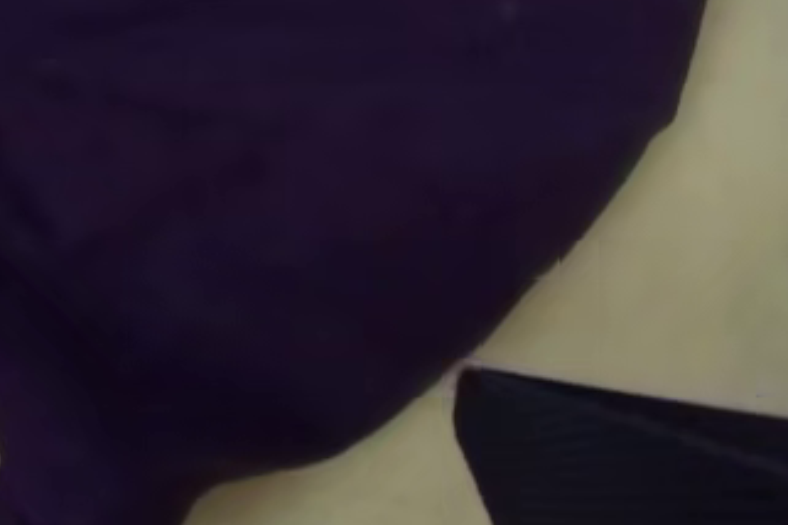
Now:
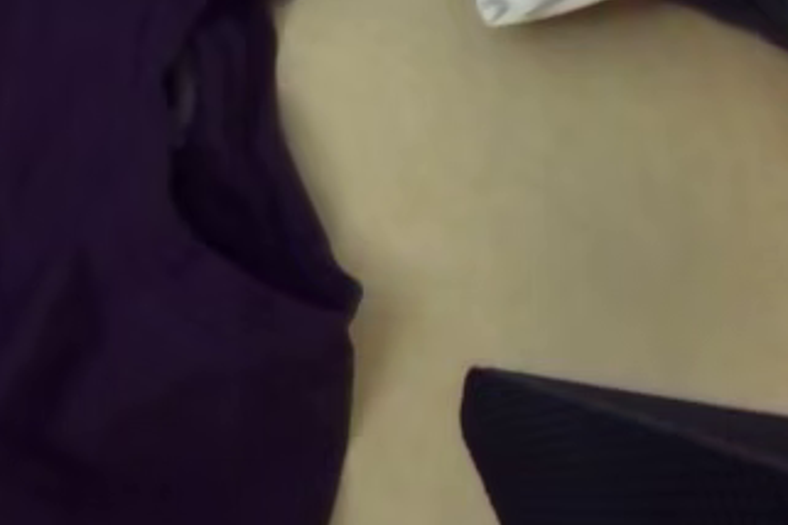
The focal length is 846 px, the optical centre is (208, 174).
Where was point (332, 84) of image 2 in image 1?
[730, 83]
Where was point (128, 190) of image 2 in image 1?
[543, 172]
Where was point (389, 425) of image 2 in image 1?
hidden
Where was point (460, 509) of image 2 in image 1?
out of view
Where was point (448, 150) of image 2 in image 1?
out of view
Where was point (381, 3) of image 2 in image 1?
out of view
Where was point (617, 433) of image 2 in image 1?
on the gripper
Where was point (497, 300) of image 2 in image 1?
out of view
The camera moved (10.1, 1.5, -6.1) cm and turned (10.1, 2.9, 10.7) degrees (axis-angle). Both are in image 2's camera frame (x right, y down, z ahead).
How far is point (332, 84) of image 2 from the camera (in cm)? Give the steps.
Match in image 1: (730, 83)
Lens distortion: too large to triangulate
Estimated depth: about 29.6 cm
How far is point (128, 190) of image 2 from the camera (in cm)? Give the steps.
Match in image 1: (543, 172)
Lens distortion: too large to triangulate
Estimated depth: about 26.5 cm
